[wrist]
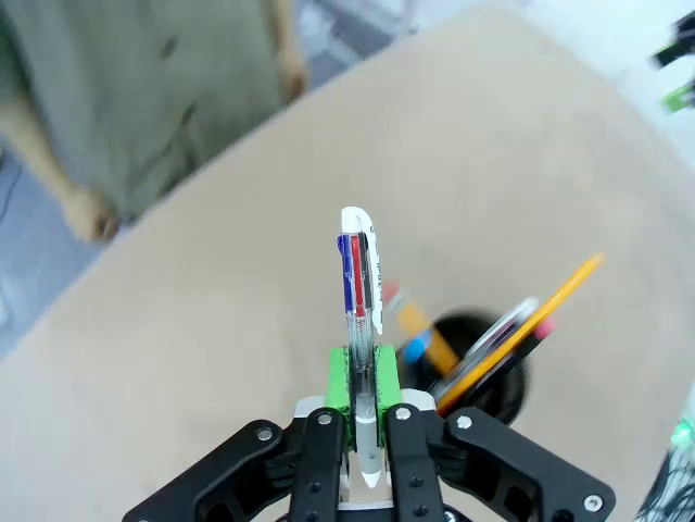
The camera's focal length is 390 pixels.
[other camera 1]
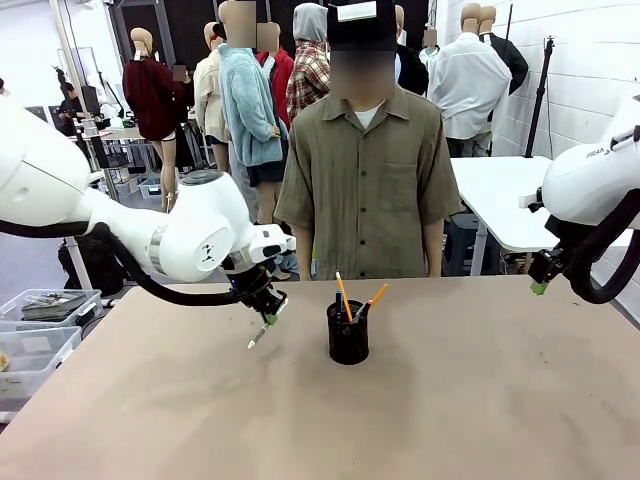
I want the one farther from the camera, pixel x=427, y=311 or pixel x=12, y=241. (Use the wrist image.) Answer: Pixel x=12, y=241.
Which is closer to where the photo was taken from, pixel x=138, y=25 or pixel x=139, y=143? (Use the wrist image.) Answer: Pixel x=138, y=25.
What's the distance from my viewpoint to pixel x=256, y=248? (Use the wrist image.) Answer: 34cm.
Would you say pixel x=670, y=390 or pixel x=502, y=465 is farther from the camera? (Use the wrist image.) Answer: Pixel x=670, y=390.
